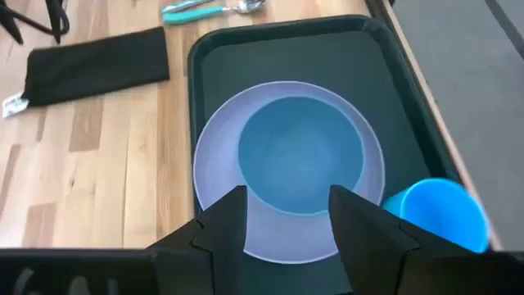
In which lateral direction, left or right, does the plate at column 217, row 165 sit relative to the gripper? left
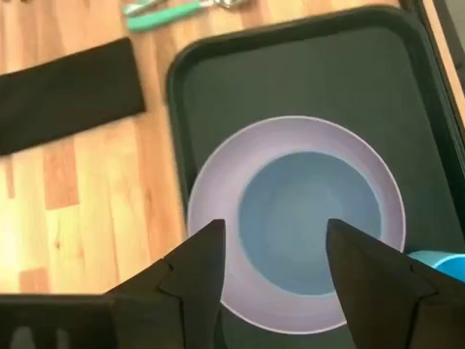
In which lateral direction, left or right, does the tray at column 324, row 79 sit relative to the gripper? right
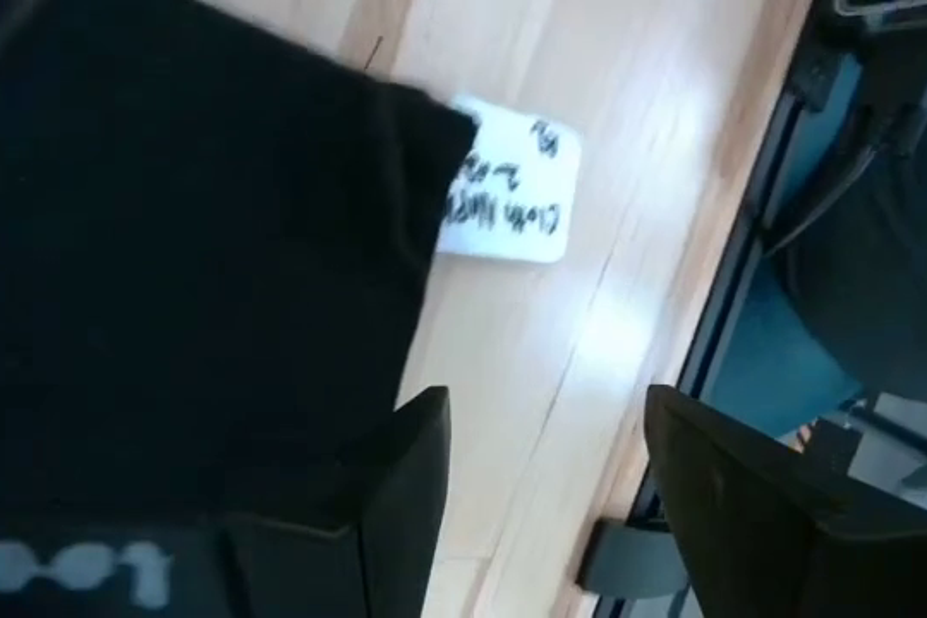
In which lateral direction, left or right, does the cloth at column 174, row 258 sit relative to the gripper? left
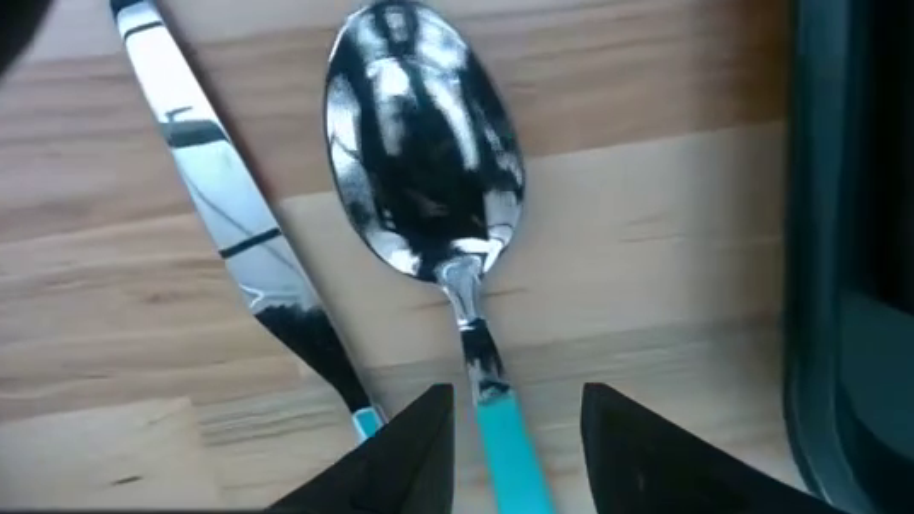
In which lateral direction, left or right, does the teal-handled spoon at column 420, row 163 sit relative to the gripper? left
